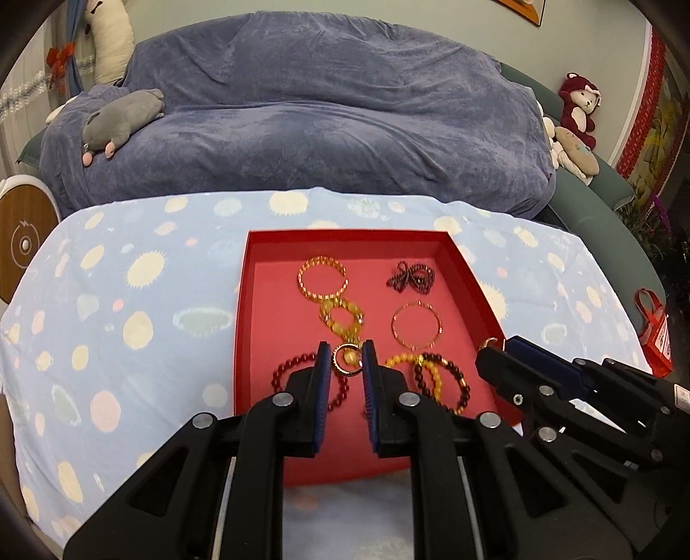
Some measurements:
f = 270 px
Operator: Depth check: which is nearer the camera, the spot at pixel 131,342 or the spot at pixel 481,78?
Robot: the spot at pixel 131,342
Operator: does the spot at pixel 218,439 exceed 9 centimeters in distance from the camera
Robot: no
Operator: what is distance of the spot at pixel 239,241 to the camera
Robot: 32.7 centimeters
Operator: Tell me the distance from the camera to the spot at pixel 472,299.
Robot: 27.2 centimeters
